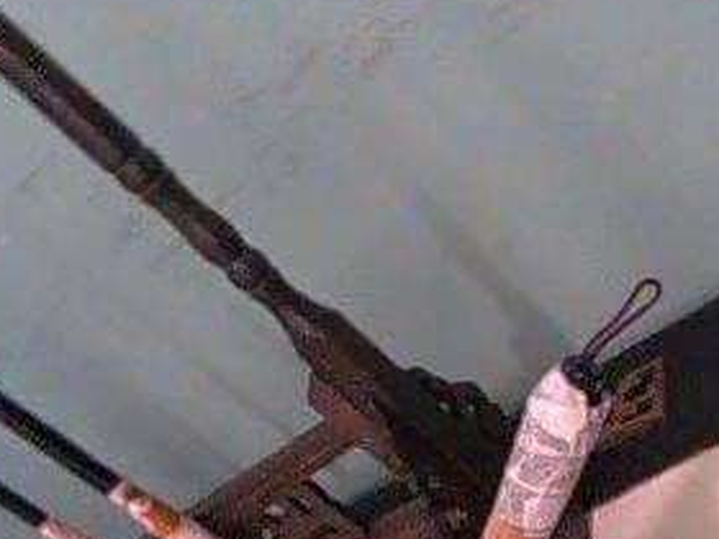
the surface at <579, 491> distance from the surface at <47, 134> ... 264 millimeters
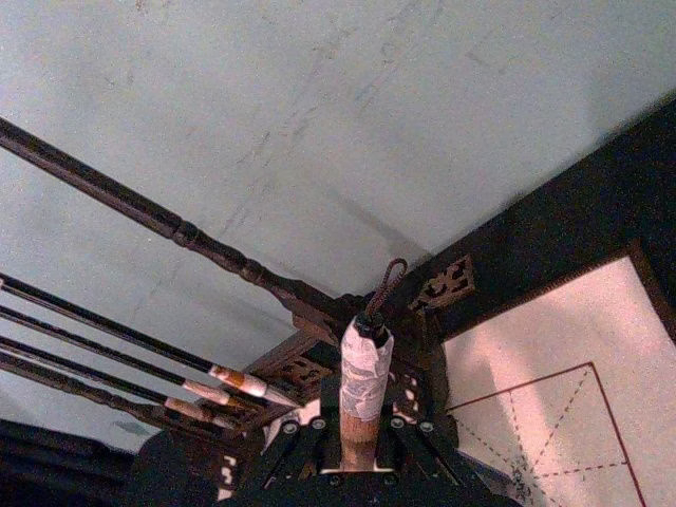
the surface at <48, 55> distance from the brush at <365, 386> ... 303 millimeters
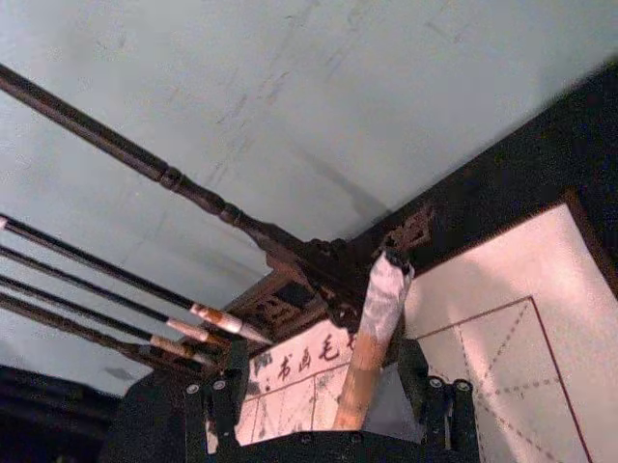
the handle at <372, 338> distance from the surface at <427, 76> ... 220 millimeters
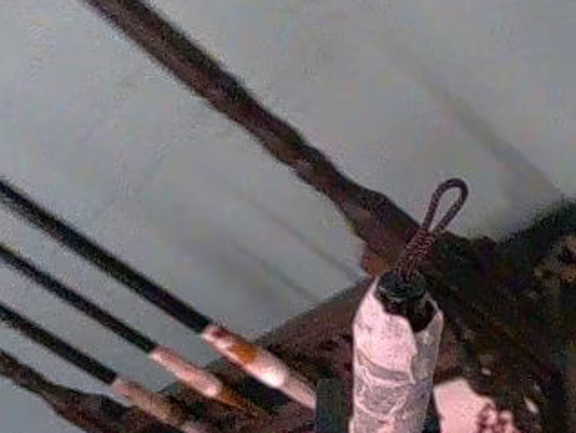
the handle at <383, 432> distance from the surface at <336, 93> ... 266 millimeters
